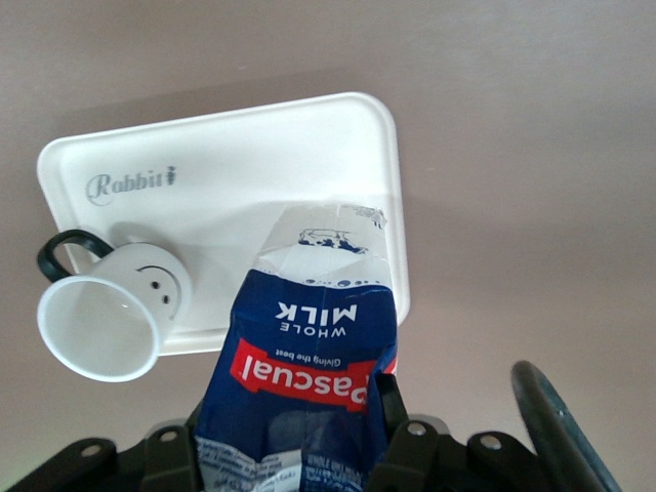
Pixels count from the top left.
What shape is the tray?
The tray is a rectangle with rounded corners.

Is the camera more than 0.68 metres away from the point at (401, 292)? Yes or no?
No.

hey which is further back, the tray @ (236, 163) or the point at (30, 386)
The point at (30, 386).

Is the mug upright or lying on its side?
Lying on its side

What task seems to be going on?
Moving a milk package with a gripper

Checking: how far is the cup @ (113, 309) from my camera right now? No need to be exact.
0.35 metres.

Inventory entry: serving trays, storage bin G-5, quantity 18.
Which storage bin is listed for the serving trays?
The serving trays are listed in storage bin G-5.

